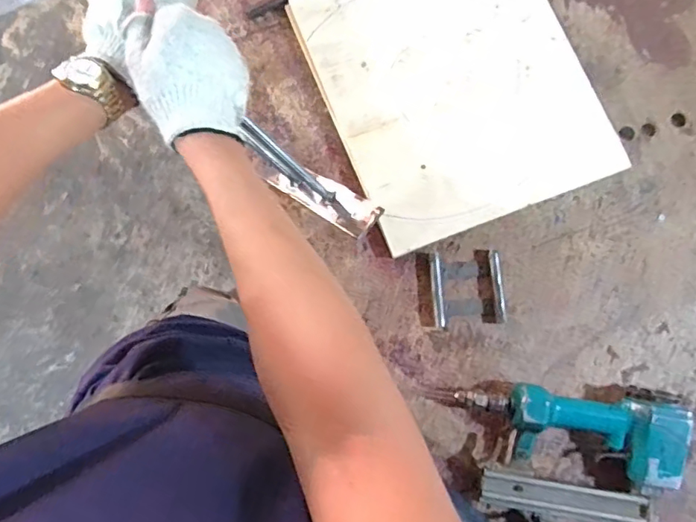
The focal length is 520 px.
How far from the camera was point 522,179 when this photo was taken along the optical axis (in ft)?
2.21

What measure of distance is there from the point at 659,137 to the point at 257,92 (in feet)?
1.79

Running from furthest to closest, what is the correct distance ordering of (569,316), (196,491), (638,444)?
(569,316)
(638,444)
(196,491)

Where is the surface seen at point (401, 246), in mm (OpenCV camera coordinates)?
(66, -20, 658)

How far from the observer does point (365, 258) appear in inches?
26.54

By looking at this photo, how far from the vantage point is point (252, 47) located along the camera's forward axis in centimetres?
69.8

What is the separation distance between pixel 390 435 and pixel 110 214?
127.7 cm

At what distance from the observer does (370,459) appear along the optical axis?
29.5cm

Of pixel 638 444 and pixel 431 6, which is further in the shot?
pixel 431 6

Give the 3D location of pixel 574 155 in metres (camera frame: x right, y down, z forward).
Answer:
(0.292, -0.138, 0.682)

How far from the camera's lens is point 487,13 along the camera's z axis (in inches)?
27.58

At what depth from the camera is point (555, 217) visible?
688 mm

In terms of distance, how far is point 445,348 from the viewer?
66.1cm

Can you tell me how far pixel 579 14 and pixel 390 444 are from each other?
69.1 cm

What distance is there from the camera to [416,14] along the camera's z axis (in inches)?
27.18

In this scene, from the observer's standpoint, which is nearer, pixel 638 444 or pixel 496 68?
pixel 638 444

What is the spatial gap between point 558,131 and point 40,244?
1.28m

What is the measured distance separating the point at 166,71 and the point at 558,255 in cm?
52.4

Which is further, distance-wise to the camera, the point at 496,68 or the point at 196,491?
the point at 496,68

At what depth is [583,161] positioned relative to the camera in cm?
68.0

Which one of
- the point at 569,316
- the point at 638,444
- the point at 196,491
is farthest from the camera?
the point at 569,316

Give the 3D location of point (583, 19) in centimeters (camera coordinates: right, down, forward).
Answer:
(33.0, -33.9, 72.8)

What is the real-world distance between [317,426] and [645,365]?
518mm
